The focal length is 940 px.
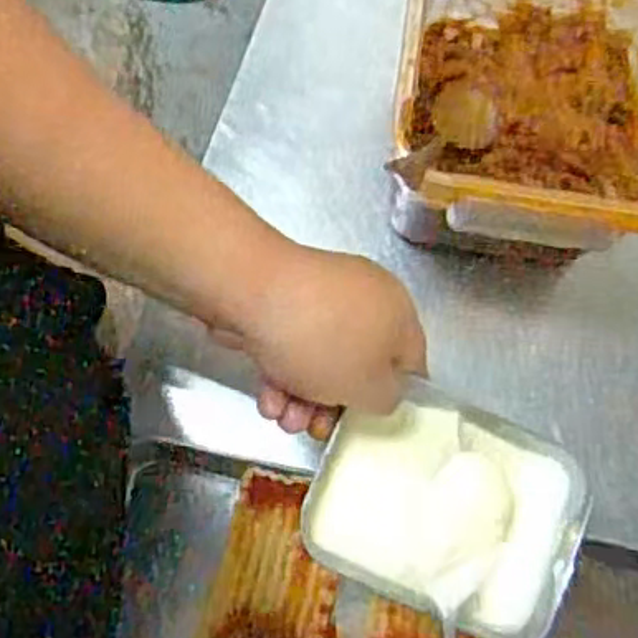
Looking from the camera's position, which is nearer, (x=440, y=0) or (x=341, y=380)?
(x=341, y=380)

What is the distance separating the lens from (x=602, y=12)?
58.6cm

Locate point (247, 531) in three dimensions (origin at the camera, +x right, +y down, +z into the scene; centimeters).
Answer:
(-4.7, 13.4, 61.7)

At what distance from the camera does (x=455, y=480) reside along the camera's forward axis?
1.546 ft

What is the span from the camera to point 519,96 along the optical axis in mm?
588

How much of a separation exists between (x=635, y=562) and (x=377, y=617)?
165 millimetres

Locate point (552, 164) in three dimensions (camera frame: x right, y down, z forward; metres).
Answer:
(0.140, -0.093, 0.570)

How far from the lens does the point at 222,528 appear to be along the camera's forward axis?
617 mm

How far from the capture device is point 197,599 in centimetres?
61.6

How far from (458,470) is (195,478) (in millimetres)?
209

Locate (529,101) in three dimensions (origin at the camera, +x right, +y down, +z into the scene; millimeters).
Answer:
(131, -135, 584)

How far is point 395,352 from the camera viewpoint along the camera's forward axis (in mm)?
474

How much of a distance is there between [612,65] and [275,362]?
0.30 meters

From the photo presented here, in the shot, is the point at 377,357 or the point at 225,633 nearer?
the point at 377,357

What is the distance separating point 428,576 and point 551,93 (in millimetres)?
300

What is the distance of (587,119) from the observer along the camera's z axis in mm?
567

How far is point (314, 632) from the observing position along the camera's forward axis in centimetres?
62.3

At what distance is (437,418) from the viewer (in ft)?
1.70

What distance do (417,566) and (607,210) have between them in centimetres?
20.3

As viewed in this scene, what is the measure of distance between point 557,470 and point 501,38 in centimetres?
28.3

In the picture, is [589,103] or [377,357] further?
[589,103]
